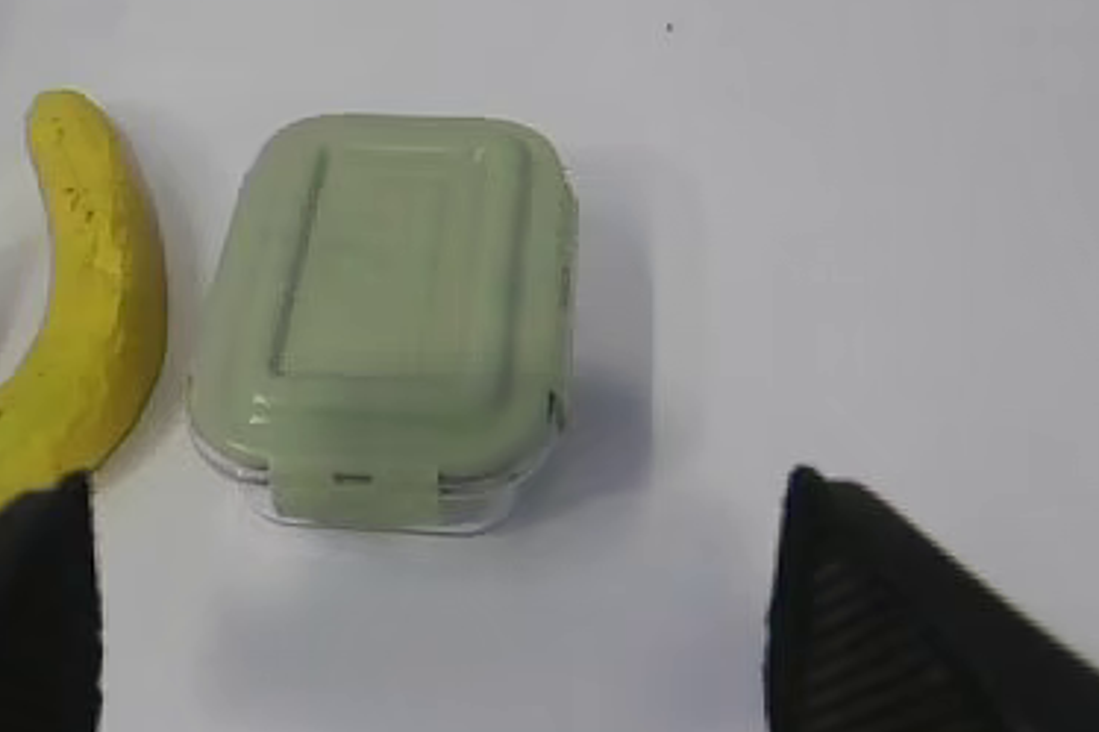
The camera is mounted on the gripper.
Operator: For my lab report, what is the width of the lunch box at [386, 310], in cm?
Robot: 10.6 centimeters or so.
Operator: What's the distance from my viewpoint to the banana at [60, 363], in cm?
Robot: 43.4 centimeters.
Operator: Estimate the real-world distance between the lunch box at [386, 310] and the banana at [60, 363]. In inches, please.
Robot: Straight line: 4.1 inches.
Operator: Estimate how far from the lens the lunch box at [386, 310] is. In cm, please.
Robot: Roughly 41.0 centimeters from the viewpoint.
